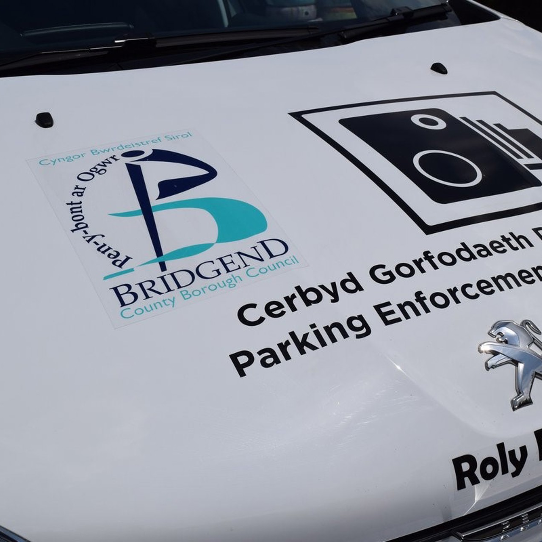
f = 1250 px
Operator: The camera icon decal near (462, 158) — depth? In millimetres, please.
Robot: The depth is 1756 millimetres.
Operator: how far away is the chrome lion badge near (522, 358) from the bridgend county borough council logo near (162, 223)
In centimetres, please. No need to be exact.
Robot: Just about 47 centimetres.
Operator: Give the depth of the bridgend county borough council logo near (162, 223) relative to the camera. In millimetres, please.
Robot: Roughly 1548 millimetres from the viewpoint.
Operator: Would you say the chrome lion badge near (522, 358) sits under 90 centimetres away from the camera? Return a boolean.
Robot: false
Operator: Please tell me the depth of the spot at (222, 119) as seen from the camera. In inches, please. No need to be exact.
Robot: Close to 68 inches.
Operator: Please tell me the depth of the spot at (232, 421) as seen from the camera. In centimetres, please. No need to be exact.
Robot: Depth: 134 centimetres.
